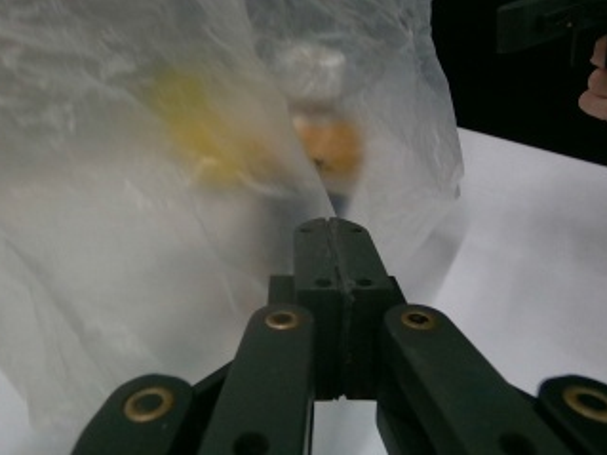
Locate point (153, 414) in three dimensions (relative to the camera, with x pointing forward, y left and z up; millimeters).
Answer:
(55, 20, -25)

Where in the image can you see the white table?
[569, 275]

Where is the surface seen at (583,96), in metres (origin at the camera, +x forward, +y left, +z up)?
(0.304, -0.202, 0.095)

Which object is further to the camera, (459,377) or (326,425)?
(326,425)

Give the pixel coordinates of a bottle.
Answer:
(322,120)

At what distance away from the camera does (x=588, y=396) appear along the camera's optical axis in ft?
0.19

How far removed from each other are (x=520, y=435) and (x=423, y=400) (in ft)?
0.04

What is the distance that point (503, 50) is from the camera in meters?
0.24

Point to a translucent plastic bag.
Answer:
(75,189)

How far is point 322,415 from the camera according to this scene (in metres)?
0.22

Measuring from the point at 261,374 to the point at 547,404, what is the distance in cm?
3.9

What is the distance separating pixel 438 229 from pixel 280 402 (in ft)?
1.08

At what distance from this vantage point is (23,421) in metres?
0.21

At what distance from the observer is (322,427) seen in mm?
218

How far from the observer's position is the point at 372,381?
82 millimetres

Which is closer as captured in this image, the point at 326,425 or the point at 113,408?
the point at 113,408

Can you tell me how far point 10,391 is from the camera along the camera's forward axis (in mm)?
221

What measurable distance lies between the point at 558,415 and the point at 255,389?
39mm

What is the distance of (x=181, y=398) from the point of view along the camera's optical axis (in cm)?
5.7
